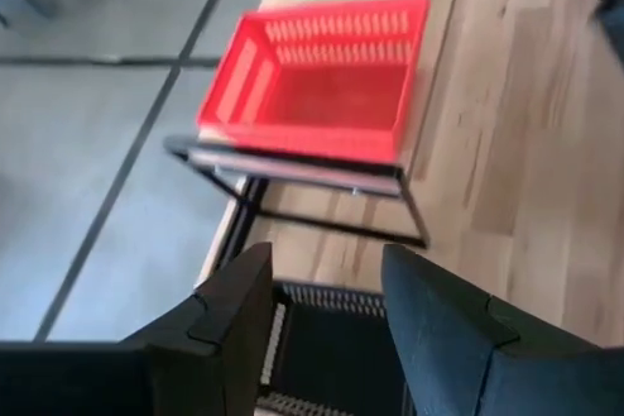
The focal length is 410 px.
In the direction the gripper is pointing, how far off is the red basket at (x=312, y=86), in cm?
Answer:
27 cm ahead.
